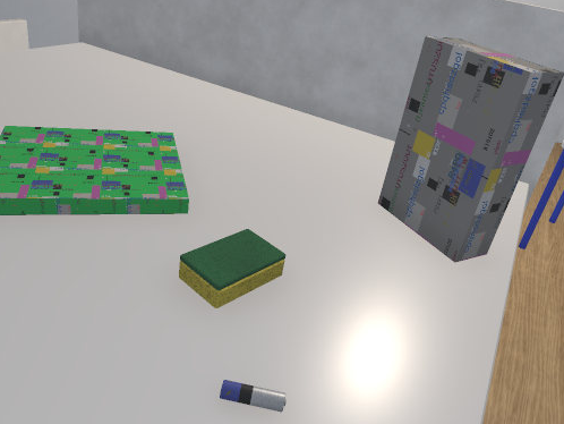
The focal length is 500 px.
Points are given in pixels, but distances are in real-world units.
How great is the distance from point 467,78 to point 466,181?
0.119 meters

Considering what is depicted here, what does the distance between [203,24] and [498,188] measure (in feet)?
2.486

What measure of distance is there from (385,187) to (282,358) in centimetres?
35.1

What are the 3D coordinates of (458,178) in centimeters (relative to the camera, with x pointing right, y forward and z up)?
(21.2, 60.2, 4.0)

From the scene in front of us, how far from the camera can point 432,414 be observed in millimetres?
413

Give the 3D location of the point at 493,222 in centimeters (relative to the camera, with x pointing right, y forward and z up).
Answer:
(26.2, 62.0, -1.3)

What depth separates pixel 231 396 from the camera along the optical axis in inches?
15.16

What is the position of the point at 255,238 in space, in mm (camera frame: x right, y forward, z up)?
(-29, 546, -29)

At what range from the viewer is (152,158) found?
694 millimetres

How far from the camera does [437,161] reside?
2.052 ft

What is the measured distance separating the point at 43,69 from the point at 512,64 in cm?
90.2

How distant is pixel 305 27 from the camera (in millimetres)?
979

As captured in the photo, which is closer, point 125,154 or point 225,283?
point 225,283

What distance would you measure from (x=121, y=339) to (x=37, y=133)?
16.22 inches

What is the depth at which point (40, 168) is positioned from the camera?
2.030ft

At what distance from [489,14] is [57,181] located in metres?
0.717

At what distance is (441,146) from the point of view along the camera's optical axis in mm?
618

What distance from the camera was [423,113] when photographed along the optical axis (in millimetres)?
636

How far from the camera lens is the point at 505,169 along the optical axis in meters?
0.574
